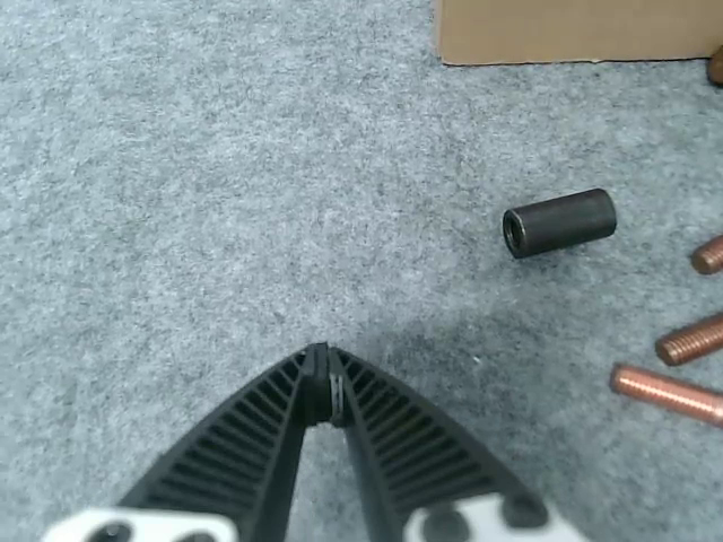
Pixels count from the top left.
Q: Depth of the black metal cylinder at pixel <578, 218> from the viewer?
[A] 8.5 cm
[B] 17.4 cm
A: B
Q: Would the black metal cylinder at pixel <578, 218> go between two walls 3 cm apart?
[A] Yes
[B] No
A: A
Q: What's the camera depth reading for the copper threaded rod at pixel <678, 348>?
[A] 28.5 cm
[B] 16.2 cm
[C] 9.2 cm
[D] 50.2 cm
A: B
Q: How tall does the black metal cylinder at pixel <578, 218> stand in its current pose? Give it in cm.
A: 1.7 cm.
